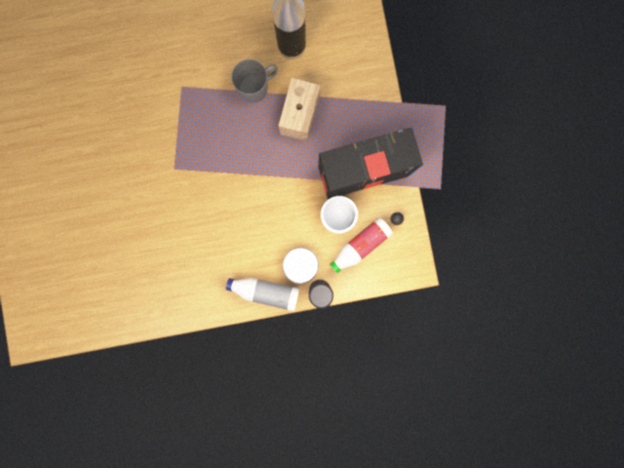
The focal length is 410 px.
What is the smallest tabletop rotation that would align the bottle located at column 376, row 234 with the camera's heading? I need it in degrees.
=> Around 50°.
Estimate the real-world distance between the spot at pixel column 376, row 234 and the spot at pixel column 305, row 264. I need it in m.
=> Around 0.178 m.
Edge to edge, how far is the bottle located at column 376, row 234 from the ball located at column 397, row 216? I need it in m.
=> Around 0.019 m.
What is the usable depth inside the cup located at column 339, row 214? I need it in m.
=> Around 0.059 m.
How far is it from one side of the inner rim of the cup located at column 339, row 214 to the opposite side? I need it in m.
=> Around 0.075 m.
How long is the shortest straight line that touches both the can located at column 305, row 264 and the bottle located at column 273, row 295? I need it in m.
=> Around 0.011 m.
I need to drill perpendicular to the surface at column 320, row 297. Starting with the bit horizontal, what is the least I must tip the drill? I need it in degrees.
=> Around 90°.
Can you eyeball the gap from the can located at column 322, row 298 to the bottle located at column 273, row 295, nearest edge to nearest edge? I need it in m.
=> Around 0.023 m.
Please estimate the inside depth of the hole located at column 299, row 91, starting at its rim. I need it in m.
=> Around 0.009 m.
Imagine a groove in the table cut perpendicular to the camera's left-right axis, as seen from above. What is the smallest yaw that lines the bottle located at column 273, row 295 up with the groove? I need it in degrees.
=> Around 78°.
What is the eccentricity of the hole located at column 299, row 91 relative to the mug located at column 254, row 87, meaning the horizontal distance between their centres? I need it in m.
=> Around 0.119 m.
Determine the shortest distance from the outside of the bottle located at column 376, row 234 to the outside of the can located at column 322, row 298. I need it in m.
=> Around 0.030 m.
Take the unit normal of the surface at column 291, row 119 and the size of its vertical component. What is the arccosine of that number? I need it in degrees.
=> Around 0°.
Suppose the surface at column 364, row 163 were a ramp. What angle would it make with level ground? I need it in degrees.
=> Around 0°.
